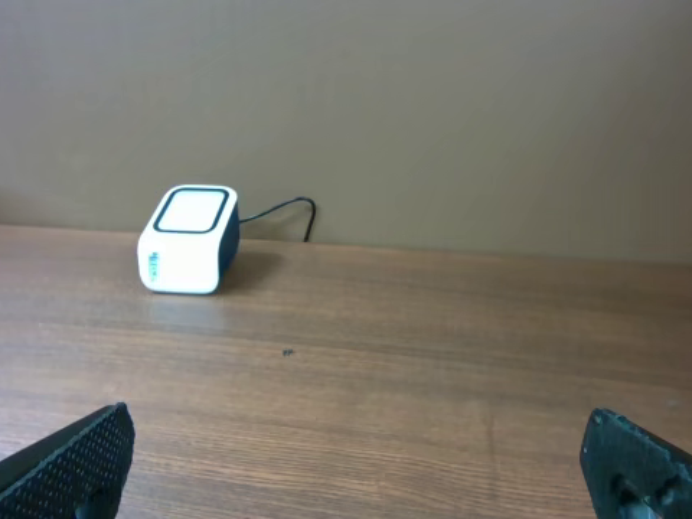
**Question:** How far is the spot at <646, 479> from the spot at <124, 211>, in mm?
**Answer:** 704mm

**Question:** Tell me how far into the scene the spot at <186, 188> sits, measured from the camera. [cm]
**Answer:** 56.7cm

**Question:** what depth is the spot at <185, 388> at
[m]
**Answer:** 0.381m

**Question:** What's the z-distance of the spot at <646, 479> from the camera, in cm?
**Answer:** 7.3cm

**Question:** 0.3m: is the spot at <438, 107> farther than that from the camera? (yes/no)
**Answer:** yes

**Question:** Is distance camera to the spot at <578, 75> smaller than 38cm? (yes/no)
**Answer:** no

